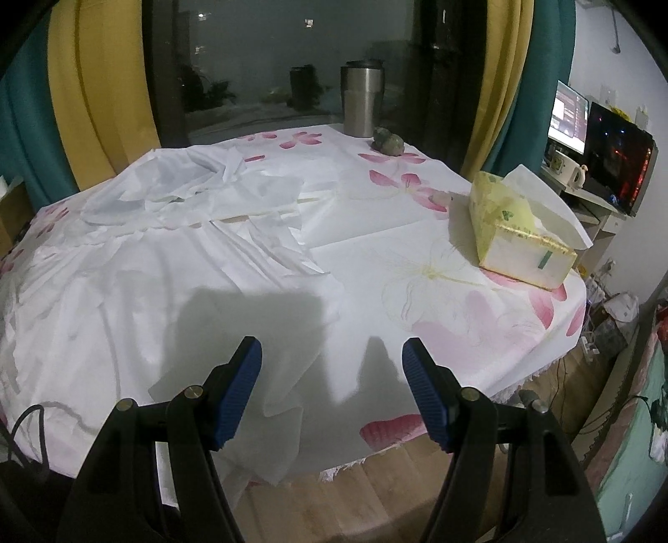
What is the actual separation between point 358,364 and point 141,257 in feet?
0.722

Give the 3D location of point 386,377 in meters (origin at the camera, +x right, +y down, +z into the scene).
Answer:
(0.028, 0.054, 0.129)

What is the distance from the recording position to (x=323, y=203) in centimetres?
25.0

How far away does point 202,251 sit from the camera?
0.201 metres

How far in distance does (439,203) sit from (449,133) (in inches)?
27.49

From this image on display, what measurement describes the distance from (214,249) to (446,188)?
27.7cm

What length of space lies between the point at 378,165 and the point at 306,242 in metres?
0.201

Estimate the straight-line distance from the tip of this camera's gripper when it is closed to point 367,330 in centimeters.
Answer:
2.8

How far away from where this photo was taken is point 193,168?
0.282 m

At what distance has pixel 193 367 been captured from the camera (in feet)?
0.413

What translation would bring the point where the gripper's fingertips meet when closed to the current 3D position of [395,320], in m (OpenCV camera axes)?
(0.037, -0.009, 0.026)

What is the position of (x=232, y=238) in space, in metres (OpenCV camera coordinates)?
(-0.090, -0.034, 0.212)

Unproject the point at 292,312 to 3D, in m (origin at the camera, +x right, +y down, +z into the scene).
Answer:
(-0.026, 0.022, 0.157)

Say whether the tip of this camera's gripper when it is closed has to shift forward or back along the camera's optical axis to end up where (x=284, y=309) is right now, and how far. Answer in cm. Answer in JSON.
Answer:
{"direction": "forward", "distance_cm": 2.9}

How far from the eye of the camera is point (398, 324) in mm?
153

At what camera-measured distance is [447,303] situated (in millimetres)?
164

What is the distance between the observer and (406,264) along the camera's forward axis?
19.1 centimetres

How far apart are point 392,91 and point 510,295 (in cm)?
96.1

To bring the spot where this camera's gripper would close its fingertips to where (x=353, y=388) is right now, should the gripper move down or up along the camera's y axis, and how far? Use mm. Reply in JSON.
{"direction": "down", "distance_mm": 22}

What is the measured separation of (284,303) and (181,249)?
0.402 feet

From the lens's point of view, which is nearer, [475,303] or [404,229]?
[475,303]

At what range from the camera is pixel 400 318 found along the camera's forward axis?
0.156 meters

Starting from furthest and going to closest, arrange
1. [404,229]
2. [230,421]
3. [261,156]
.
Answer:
[261,156] → [404,229] → [230,421]

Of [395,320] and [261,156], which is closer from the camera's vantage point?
[395,320]

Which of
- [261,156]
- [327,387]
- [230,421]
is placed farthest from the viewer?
[261,156]

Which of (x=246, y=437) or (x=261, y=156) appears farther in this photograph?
(x=261, y=156)

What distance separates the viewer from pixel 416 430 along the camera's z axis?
4.26 inches
